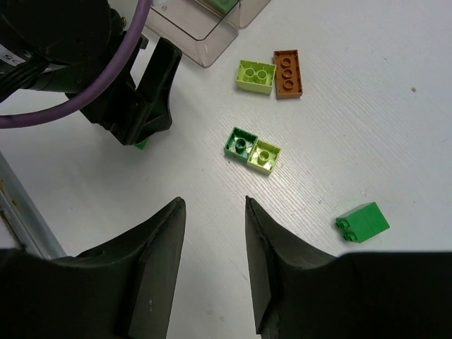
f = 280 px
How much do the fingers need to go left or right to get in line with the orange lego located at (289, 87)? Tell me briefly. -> Approximately 8.7cm to the right.
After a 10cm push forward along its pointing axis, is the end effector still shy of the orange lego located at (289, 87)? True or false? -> true
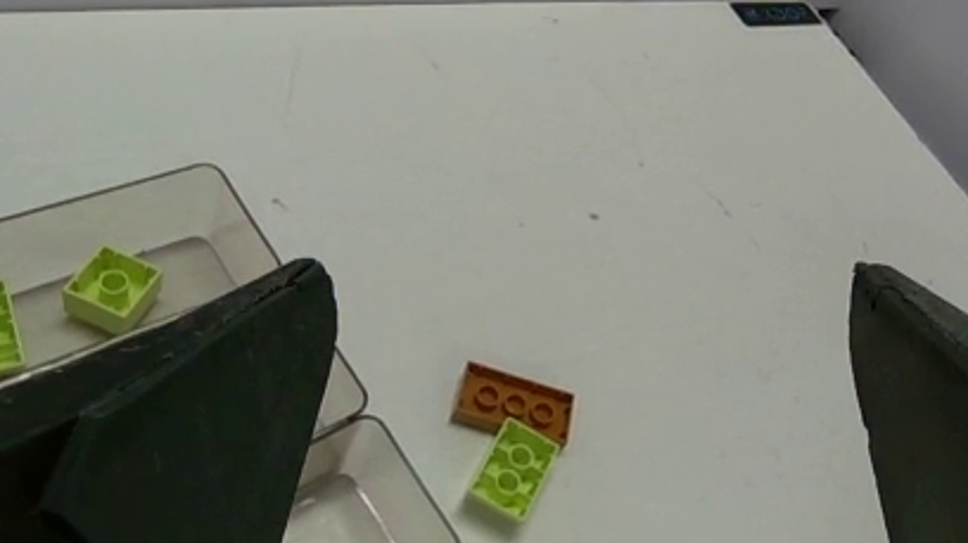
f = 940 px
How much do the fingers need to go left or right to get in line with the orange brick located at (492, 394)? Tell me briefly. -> Approximately 6.6cm to the left.
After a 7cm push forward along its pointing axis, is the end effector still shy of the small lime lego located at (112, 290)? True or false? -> true
